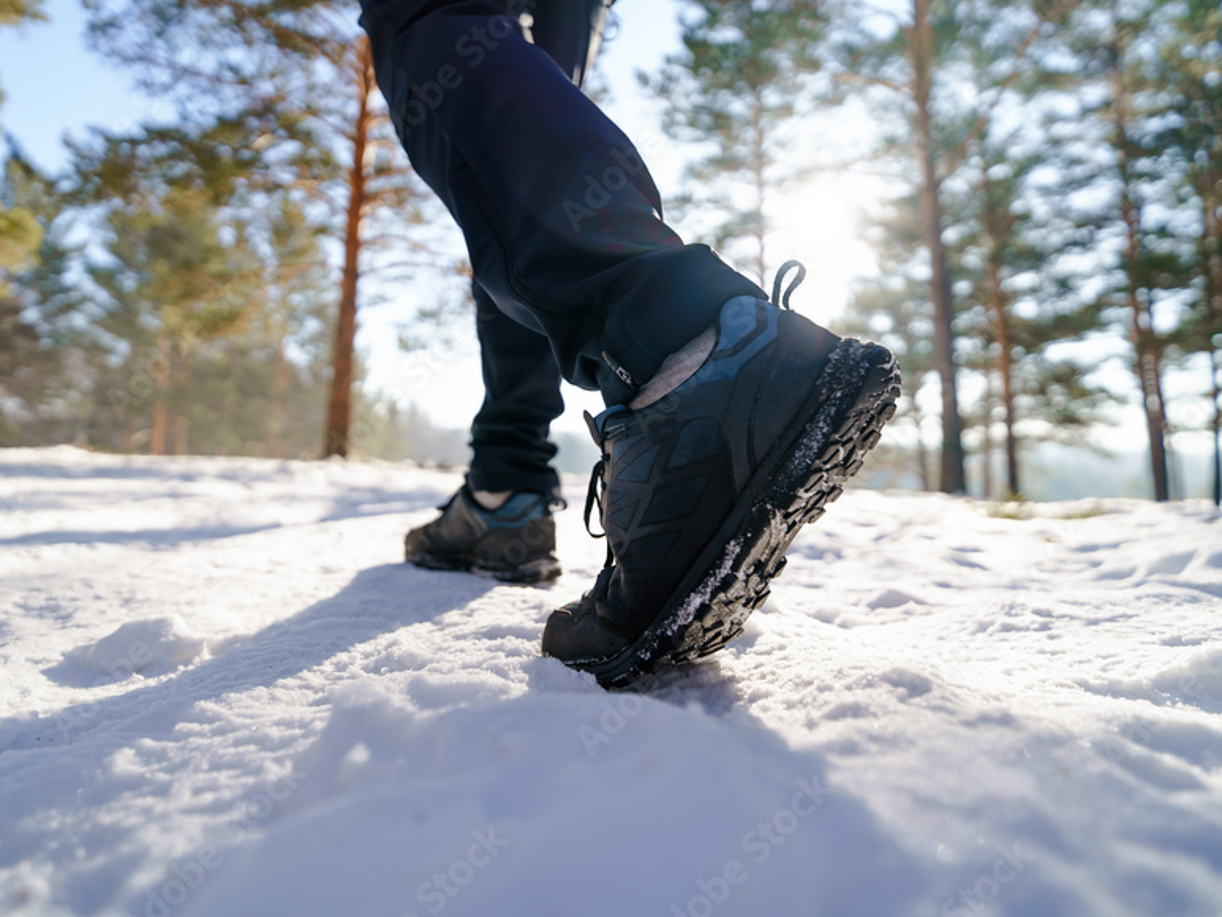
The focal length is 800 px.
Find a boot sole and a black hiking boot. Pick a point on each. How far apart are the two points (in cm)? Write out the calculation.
Boot sole: pixel (769, 516), depth ≈ 49.3 cm
Black hiking boot: pixel (718, 489), depth ≈ 49.6 cm
Gap in the image plane ≈ 3.5 cm
Depth gap = 49.6 - 49.3 = 0.3 cm
Total distance = √(gap in the image plane² + depth gap²) = √(3.5² + 0.3²) = 3.5 cm
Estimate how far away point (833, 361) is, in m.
0.505
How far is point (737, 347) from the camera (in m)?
0.512
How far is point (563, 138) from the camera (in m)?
0.546
